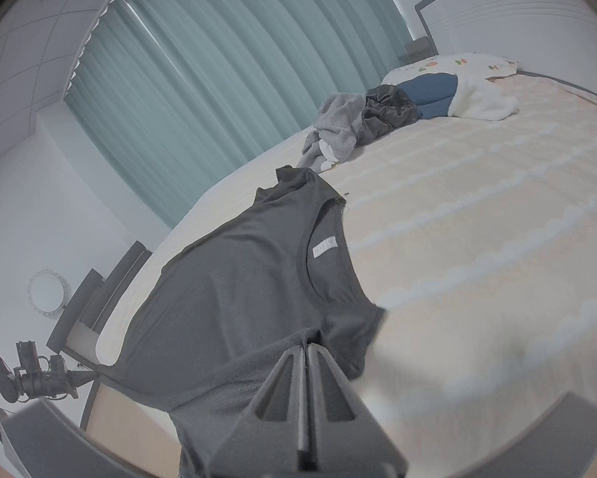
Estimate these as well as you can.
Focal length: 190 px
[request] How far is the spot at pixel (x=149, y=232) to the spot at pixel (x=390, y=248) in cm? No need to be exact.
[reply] 291 cm.
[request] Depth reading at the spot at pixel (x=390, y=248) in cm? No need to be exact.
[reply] 17 cm.
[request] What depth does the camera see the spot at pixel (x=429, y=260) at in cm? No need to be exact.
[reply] 14 cm.
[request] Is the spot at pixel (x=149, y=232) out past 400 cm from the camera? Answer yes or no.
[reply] No.
